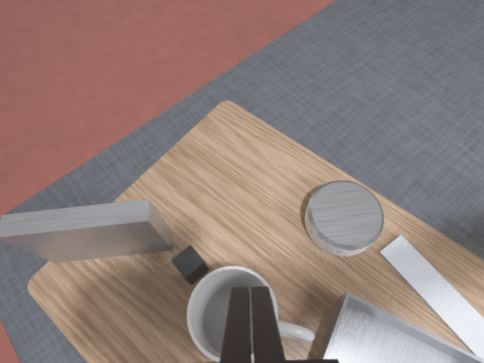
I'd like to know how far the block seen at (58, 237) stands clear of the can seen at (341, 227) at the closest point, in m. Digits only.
0.161

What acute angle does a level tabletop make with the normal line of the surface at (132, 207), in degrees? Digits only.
90

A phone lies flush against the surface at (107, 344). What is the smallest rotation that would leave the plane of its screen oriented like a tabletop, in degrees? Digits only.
0

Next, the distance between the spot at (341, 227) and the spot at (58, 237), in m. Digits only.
0.290

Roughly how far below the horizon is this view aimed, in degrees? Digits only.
62

